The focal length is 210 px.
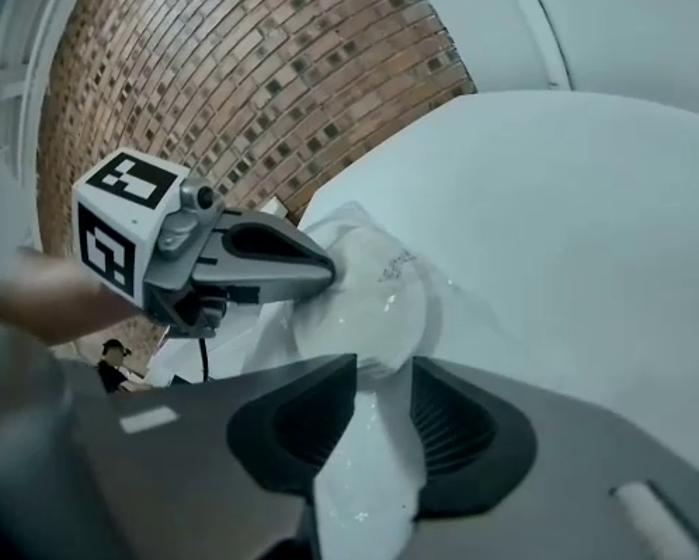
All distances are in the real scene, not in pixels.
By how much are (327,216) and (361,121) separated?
461 millimetres

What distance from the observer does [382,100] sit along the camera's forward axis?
542 mm

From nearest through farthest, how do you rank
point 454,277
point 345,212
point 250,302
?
point 454,277 → point 250,302 → point 345,212

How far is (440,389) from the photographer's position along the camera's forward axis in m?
0.078

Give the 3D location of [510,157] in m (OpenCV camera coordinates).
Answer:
(0.172, -0.131, 0.164)

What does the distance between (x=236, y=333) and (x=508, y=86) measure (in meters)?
1.039

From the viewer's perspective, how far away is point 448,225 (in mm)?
172

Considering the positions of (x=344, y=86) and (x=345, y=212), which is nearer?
(x=345, y=212)

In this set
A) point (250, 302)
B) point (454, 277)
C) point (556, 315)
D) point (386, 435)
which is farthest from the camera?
point (250, 302)

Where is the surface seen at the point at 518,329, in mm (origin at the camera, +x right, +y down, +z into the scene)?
(87, 29, 90)

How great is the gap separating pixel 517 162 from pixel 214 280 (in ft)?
0.947

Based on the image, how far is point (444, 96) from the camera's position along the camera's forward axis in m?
0.504

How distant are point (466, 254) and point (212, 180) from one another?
990mm

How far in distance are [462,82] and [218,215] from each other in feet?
2.703

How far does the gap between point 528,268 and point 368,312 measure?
0.111 meters

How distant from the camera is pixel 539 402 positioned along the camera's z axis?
0.075m

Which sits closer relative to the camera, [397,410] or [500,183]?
[397,410]

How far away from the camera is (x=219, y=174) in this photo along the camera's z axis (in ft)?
2.459

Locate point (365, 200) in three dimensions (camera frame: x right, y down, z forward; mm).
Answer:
(25, -135, 340)

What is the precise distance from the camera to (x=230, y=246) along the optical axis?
15.7 cm

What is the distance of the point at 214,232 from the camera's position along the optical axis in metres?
0.161

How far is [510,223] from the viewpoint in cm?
12.7

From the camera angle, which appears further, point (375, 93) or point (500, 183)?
point (375, 93)
